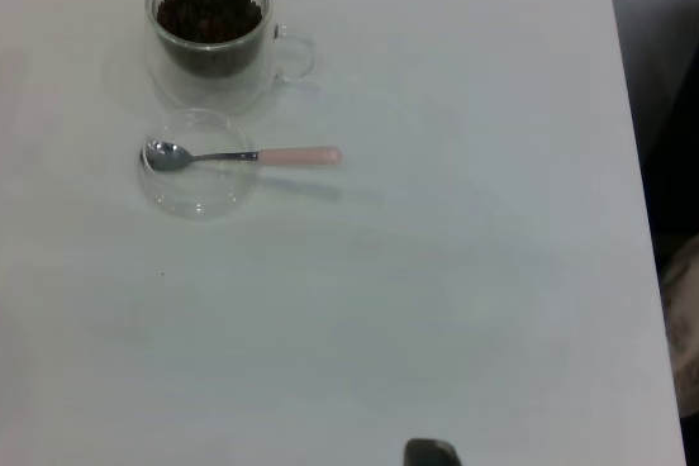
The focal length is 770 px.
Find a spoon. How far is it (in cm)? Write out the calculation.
Location: (167, 156)
Edge pixels: (146, 155), (338, 162)
Size in the image = √((338 - 146)² + (162 - 155)²) = 192 px
True size ≈ 14.0 cm
Depth = focal length × true size / size in the image = 770 × 14.0 / 192 = 56.1 cm
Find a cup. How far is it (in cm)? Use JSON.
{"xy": [223, 76], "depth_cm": 56.4}
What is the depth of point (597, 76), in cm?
62.5
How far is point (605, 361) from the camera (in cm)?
50.4
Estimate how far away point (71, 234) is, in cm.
53.4
